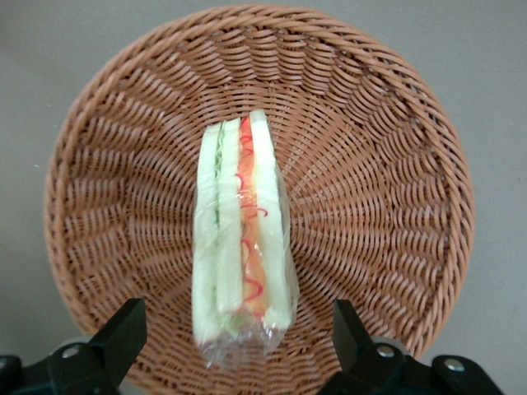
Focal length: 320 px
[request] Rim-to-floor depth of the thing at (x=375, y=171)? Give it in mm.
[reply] 48 mm
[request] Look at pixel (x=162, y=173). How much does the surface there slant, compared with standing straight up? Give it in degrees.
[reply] 84 degrees
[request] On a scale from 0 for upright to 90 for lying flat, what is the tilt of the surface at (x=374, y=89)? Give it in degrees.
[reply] 27 degrees
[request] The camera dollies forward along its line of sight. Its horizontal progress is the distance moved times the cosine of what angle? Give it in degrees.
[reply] 82 degrees
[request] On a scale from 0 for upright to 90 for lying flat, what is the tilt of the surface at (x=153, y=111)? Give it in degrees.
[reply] 35 degrees
